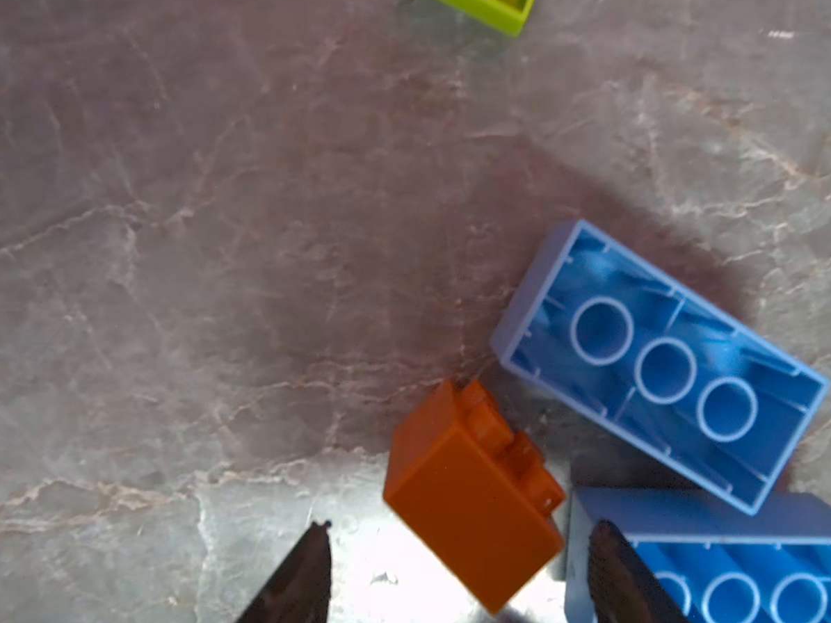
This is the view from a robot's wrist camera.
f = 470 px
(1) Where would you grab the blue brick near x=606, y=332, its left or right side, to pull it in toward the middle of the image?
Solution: Left.
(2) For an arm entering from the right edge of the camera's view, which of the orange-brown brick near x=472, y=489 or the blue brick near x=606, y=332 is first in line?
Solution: The blue brick.
